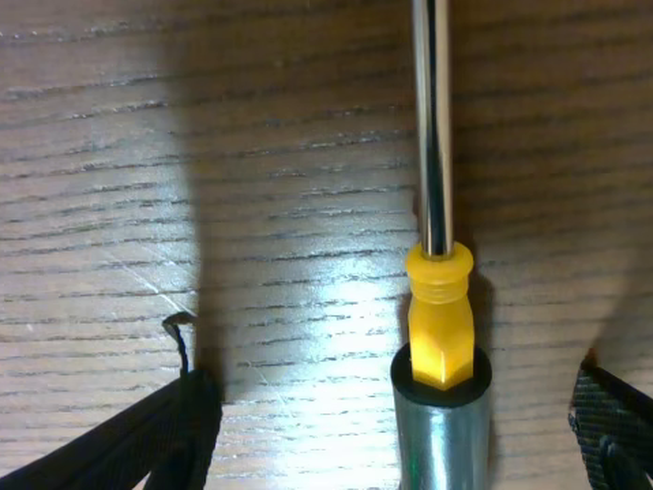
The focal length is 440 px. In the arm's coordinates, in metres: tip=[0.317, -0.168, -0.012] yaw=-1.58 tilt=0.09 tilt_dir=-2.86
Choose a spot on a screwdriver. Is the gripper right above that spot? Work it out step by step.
Screwdriver: at (441, 366)
Going straight down, the gripper lands at: (391, 405)
Offset right in the picture: about 0.008 m
Offset up in the picture: about 0.023 m
Picture right, in the arm's axes = (cos(yaw), sin(yaw)) = (cos(-1.58), sin(-1.58)) = (-0.009, -1.000)
Picture up, in the arm's axes = (-sin(yaw), cos(yaw)) = (1.000, -0.009)
Move = offset right * picture right + offset up * picture up = 0.008 * (-0.009, -1.000) + 0.023 * (1.000, -0.009) = (0.023, -0.008) m
Goal = tip + move = (0.317, -0.168) + (0.023, -0.008) = (0.340, -0.176) m
Distance to move = sqrt(0.023^2 + (-0.008)^2) = 0.024 m
Lined up (within 0.02 m)? 0.024 >= 0.02, so no
